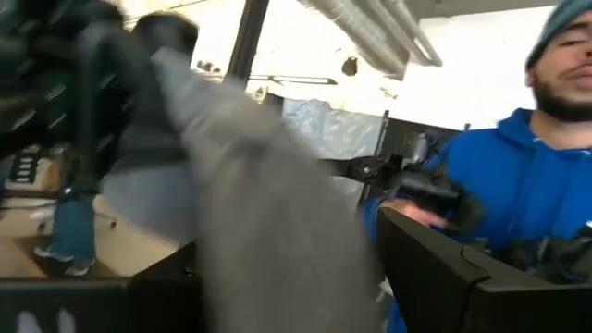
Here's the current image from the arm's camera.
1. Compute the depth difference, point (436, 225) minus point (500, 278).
0.50 meters.
